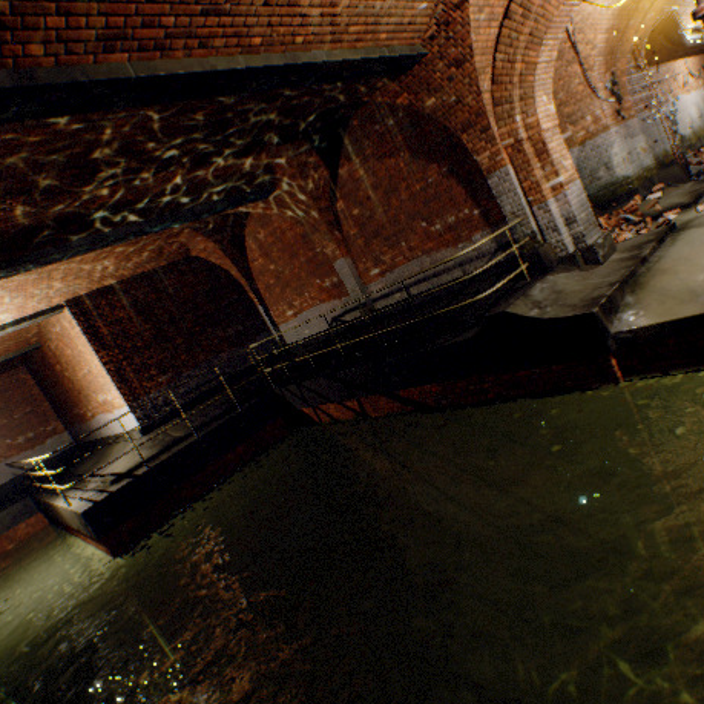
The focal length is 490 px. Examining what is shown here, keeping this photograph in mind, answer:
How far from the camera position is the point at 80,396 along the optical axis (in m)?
16.8

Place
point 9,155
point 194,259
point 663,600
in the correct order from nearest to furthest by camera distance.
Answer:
point 9,155
point 663,600
point 194,259

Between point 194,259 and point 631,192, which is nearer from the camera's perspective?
point 631,192

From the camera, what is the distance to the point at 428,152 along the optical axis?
31.3 feet

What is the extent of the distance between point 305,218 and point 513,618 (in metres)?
9.68

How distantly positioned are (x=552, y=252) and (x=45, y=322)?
14.5m

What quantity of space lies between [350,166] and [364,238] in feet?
5.49

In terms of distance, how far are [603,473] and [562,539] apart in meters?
1.94

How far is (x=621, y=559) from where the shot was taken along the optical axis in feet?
25.3

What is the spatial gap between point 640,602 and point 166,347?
12.5 metres

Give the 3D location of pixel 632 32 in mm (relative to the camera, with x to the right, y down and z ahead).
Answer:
(6946, -7886, 11390)

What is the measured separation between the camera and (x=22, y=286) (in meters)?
11.2

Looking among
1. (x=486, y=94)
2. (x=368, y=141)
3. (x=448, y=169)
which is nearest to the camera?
(x=486, y=94)

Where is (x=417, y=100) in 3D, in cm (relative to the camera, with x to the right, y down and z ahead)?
(118, -441, 839)

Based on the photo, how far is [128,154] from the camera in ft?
24.1

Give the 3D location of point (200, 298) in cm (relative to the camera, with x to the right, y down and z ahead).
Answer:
(-448, -165, 1511)

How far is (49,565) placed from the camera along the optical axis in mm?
18401

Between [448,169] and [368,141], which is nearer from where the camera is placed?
[448,169]

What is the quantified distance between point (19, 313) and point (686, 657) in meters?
14.6

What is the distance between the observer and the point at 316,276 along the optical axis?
13.7m

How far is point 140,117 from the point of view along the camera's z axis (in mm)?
6175

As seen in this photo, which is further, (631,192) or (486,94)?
(631,192)

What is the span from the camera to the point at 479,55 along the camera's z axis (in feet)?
24.6
